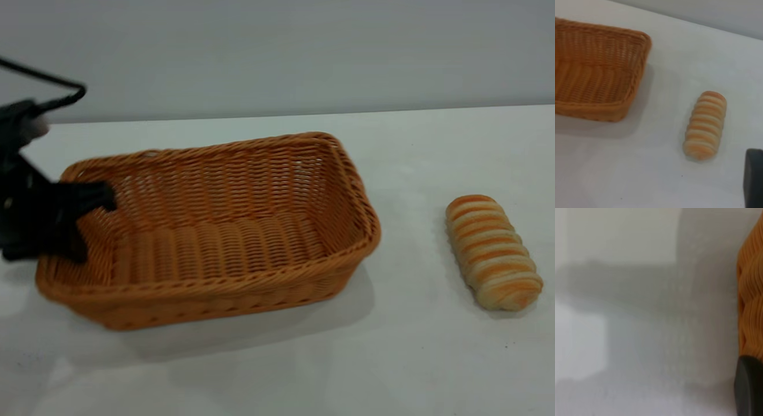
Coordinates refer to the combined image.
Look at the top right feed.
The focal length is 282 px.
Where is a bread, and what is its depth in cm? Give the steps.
Pixel: (706, 124)
Endpoints: (689, 121), (722, 130)
Size in pixels = √((722 − 689)² + (130 − 121)²) = 34 px
Actual size ≈ 6.3 cm
Depth = focal length × actual size ÷ size in pixels = 282 × 6.3 ÷ 34 = 52.3 cm
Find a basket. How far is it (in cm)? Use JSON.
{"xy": [585, 68], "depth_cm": 60.7}
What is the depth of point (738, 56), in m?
0.691
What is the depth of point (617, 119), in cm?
51.3
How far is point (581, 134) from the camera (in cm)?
51.7
